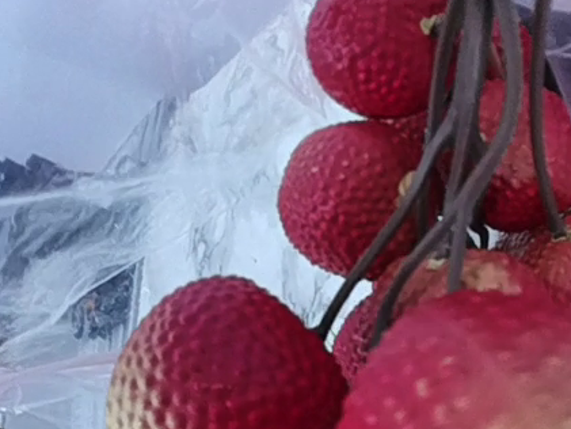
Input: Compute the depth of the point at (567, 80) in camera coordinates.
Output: 7 in
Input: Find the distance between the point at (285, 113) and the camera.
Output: 13 in
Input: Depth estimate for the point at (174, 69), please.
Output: 22 in
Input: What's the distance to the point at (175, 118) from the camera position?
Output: 20 in
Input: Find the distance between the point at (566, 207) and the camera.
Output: 3 in
